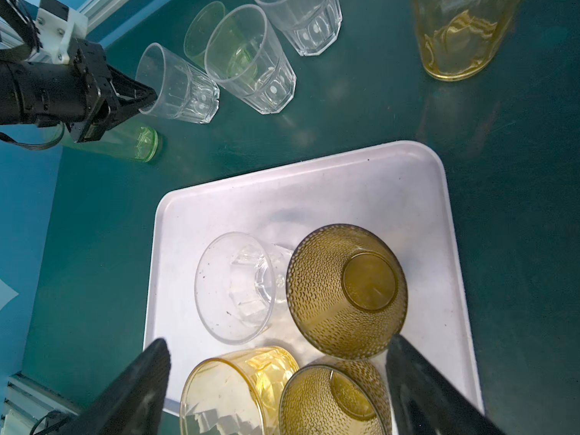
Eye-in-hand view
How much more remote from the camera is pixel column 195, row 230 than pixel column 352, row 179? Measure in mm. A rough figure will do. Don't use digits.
eighty-six millimetres
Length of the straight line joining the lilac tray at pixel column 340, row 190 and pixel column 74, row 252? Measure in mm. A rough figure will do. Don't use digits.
five hundred fifty-six millimetres
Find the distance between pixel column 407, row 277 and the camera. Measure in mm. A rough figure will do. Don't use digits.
two hundred forty-four millimetres
